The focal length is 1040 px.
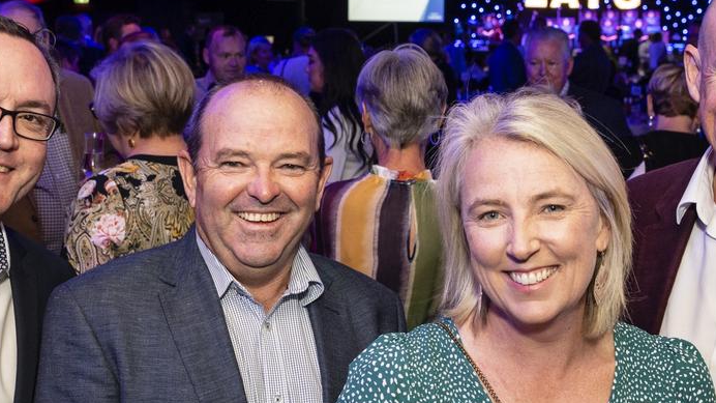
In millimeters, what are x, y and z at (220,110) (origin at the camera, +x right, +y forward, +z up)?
(-250, 1885, 166)

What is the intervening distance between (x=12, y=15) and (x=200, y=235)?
320cm

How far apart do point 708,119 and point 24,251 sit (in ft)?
4.18

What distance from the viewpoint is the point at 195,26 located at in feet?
46.6

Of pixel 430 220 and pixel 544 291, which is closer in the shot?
pixel 544 291

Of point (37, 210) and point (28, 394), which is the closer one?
point (28, 394)

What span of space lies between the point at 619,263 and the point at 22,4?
381cm

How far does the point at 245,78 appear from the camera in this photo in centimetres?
196

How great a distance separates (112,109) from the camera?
296 cm

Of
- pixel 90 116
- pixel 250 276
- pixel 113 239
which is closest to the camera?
pixel 250 276

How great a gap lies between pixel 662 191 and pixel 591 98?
2992mm

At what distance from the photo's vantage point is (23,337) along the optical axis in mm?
1811

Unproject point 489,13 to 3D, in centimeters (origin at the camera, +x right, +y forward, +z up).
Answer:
(289, 2270, 411)

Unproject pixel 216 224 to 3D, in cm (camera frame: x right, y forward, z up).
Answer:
(-25, 185, -4)

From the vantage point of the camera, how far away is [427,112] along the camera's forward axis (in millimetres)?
3118

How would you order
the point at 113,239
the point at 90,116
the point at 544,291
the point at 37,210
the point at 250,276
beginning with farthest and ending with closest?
the point at 90,116
the point at 37,210
the point at 113,239
the point at 250,276
the point at 544,291

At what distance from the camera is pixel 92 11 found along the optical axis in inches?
929

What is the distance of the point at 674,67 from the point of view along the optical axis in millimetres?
4748

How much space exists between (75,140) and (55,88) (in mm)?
2756

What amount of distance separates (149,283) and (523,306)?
67 cm

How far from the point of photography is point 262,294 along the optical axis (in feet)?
6.21

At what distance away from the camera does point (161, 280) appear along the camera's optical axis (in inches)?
72.0

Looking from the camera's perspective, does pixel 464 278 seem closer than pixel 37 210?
Yes
